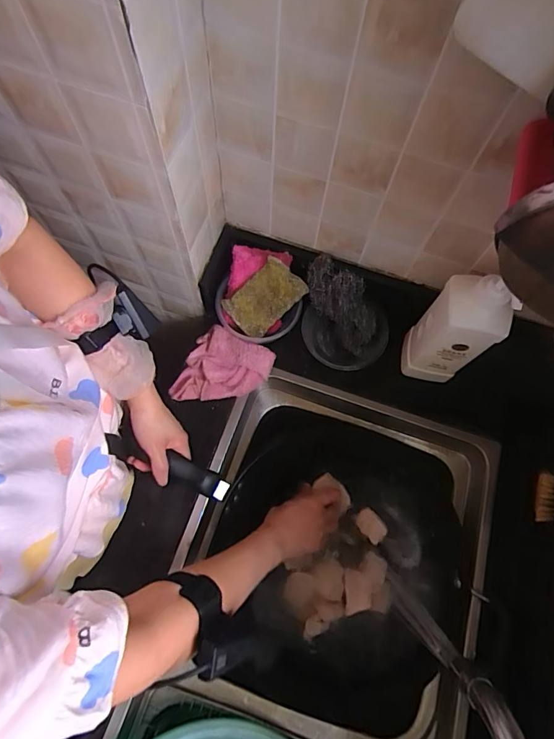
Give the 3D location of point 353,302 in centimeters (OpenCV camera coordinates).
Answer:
(11.8, -10.4, 63.2)

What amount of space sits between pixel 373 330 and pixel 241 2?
458 mm

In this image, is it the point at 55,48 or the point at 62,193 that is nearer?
the point at 55,48

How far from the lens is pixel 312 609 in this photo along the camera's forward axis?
643 mm

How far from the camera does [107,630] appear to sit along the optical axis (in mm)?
326

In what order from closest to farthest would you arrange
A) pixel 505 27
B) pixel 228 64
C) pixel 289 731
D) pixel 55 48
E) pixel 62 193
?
pixel 505 27, pixel 55 48, pixel 228 64, pixel 62 193, pixel 289 731

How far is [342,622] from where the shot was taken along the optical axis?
64.3 cm

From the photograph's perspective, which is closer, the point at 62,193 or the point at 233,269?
the point at 62,193

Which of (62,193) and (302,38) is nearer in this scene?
(302,38)

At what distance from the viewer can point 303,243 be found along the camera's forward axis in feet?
2.104

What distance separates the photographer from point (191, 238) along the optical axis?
0.547 metres

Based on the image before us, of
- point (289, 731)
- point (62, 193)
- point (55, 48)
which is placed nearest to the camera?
point (55, 48)

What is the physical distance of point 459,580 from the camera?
0.618m

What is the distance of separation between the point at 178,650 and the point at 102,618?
0.339ft

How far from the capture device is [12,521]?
32.3cm

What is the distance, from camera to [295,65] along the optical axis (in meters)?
0.387

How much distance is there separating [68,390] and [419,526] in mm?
539

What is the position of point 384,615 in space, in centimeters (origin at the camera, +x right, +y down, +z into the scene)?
(16.2, 36.4, 64.6)

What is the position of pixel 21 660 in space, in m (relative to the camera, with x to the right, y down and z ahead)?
(-0.152, 0.173, 0.271)

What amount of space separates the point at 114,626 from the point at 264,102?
1.652 feet

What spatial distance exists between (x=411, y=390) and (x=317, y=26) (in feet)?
1.869

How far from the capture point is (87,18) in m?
0.287

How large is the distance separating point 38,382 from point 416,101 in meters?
0.435
